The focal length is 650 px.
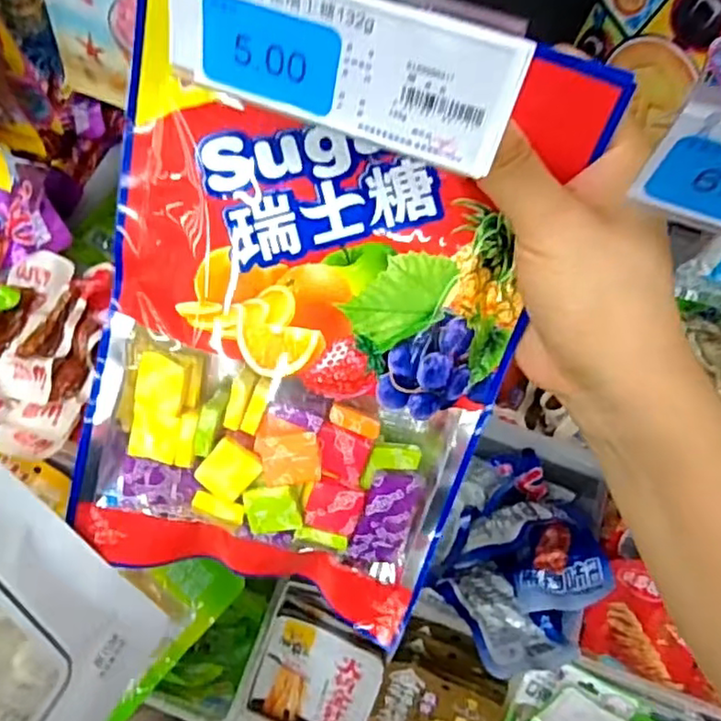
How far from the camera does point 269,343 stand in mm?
249

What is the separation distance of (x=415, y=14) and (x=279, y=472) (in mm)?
171

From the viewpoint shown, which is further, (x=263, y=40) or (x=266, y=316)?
(x=266, y=316)

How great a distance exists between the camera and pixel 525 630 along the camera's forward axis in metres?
0.48

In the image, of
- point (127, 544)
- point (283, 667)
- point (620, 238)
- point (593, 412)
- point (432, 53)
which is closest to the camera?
point (432, 53)

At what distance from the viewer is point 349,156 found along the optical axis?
0.24 meters

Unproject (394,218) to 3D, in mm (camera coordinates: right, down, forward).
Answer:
(12, -52, 243)

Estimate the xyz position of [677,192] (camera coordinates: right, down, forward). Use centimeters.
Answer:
(8.9, -4.8, 19.5)

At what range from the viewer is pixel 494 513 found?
0.54 m

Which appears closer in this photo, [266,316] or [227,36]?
[227,36]

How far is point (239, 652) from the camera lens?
0.57 m

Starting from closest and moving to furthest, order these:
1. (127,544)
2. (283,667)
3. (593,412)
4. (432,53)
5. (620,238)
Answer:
(432,53), (620,238), (593,412), (127,544), (283,667)

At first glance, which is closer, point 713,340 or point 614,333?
point 614,333

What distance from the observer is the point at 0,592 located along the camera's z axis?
0.25 m

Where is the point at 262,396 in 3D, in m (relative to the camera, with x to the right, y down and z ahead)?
(-0.040, 0.015, 0.261)

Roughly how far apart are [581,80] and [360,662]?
483 mm

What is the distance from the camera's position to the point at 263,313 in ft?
0.81

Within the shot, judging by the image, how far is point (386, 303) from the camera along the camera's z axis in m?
0.25

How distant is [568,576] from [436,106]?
15.82 inches

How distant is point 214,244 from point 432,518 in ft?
0.49

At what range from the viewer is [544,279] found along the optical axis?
228 millimetres

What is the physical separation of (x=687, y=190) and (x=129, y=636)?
297 mm

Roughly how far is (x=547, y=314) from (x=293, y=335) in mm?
92
